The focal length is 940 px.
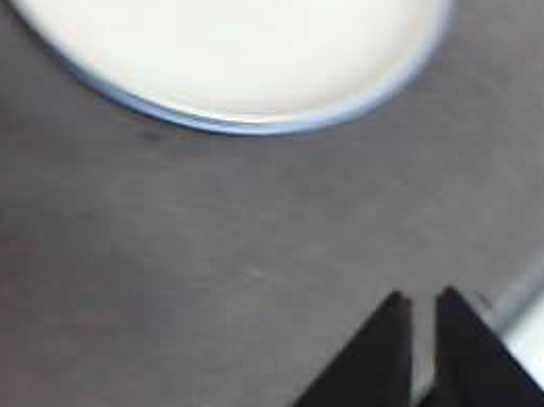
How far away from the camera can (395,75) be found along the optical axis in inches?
16.75

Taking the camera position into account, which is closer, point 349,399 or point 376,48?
point 349,399

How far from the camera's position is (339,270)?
0.407m

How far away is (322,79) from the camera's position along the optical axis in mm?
427

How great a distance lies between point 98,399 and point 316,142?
0.450 feet

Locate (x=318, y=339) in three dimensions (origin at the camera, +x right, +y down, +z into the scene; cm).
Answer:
(2.0, 5.5, 39.6)

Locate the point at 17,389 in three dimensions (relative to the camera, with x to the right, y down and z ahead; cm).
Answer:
(-9.1, 6.6, 37.6)

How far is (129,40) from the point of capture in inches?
16.67

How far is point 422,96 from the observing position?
0.441 meters

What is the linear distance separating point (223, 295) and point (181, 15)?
12.8 cm

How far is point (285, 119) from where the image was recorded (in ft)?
1.340

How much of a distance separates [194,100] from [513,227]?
6.07 inches

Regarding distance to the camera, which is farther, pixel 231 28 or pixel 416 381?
pixel 231 28

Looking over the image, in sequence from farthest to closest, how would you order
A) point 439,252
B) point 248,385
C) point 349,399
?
point 439,252
point 248,385
point 349,399

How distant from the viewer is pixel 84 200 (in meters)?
0.403

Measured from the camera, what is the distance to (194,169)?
0.414 metres

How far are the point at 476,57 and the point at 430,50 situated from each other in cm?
2.4

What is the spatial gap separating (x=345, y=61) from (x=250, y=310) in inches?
4.76

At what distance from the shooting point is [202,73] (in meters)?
0.421

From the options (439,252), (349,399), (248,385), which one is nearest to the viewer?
(349,399)

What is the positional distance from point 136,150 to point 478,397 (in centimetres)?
33.2

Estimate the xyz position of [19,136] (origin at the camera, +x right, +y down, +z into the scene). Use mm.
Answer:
(-102, -29, 408)
